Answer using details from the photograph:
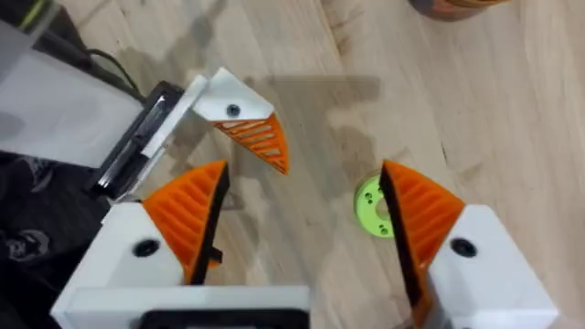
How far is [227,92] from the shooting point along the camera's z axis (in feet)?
0.84

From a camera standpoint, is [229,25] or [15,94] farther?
[229,25]

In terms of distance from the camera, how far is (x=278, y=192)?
461 millimetres

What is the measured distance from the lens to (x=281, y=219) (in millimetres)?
470

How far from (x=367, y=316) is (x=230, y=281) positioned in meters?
0.22

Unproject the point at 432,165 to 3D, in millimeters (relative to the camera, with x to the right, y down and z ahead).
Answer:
(190, 8, 467)

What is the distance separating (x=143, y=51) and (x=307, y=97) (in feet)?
0.69

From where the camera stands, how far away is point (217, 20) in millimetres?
412

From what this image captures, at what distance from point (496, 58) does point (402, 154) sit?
17.5 cm

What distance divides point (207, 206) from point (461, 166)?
0.42 m

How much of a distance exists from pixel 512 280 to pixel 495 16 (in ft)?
1.42

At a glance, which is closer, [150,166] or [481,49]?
[150,166]

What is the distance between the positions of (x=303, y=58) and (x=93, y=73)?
250mm

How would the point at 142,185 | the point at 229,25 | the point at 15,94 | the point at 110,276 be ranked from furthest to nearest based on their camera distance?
the point at 142,185 > the point at 229,25 > the point at 15,94 > the point at 110,276

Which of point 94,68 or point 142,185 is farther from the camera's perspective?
point 142,185

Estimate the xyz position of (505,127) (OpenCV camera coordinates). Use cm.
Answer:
(28.7, -4.5, 46.1)

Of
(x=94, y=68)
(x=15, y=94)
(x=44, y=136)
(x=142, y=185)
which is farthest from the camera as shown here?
(x=142, y=185)

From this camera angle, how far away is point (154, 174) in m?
0.44

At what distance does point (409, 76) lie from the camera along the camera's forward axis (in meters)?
0.44

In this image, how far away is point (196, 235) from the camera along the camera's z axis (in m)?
0.13

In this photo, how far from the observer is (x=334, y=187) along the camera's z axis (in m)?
0.47

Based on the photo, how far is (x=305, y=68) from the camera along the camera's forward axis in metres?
0.43

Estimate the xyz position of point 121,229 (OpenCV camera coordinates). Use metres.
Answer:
(-0.066, 0.026, 0.126)
